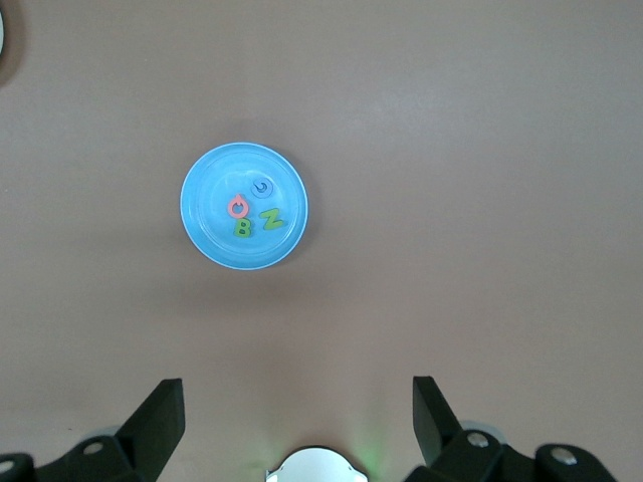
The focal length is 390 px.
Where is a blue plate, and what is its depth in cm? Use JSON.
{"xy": [244, 201], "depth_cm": 61.6}
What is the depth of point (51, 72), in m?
0.589
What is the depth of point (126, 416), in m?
0.708
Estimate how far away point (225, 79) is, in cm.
58.5
